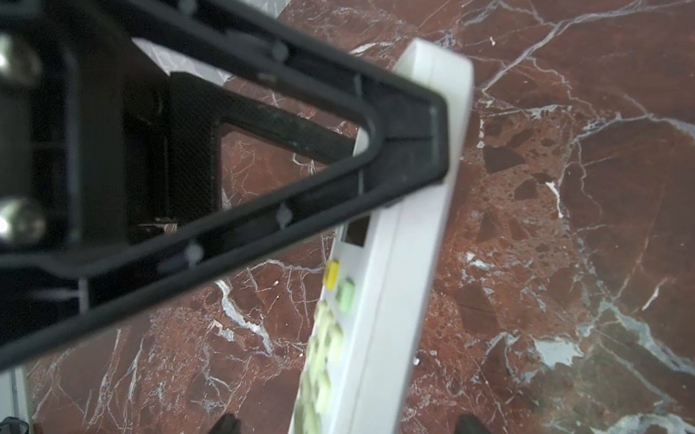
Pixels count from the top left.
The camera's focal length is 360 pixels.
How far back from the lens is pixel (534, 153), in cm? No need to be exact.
26 cm.

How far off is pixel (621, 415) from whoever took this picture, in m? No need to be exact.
0.17 m.

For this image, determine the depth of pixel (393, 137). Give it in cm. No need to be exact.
7 cm.

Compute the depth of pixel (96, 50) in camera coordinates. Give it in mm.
58 mm.

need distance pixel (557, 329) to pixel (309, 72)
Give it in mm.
197 mm.

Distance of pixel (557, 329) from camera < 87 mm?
No.

